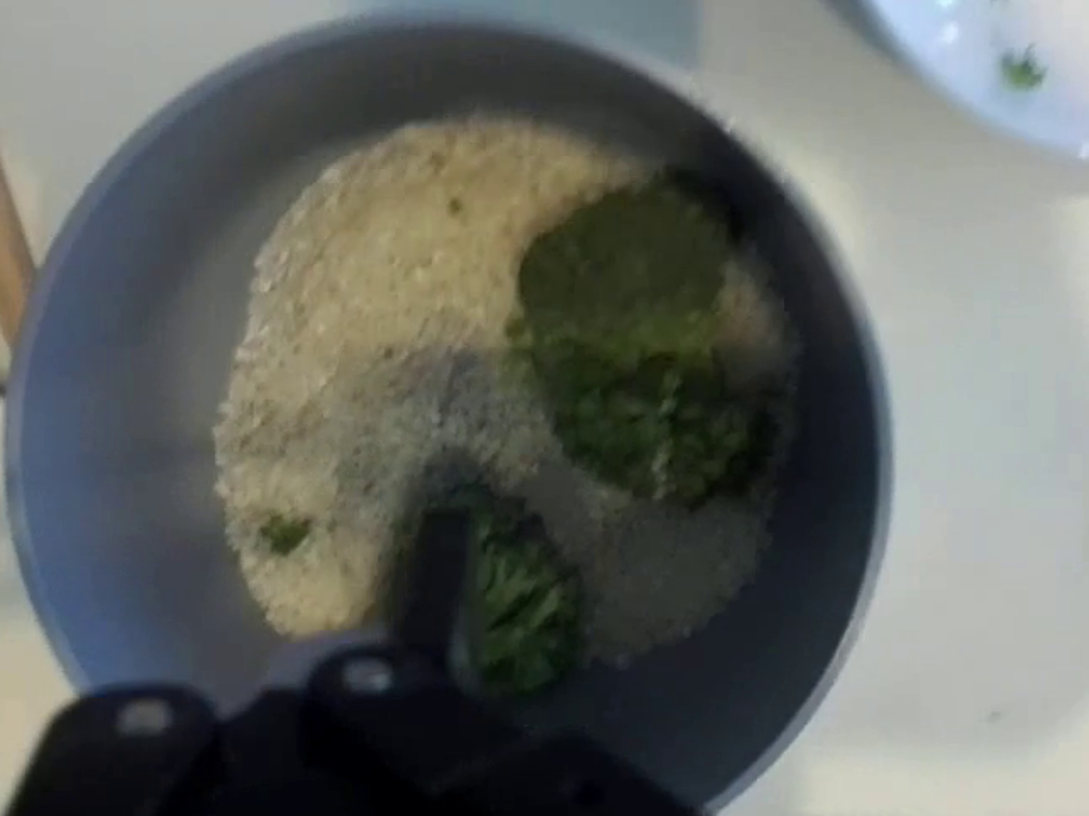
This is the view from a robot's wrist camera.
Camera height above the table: 38.7 centimeters
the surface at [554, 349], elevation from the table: 3.7 centimeters
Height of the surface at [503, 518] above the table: 2.0 centimeters
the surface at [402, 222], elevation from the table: 1.5 centimeters
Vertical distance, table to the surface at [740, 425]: 4.8 centimeters
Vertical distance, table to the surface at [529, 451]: 1.7 centimeters
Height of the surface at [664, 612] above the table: 2.4 centimeters
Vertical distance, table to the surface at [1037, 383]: 0.0 centimeters
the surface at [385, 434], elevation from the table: 1.8 centimeters
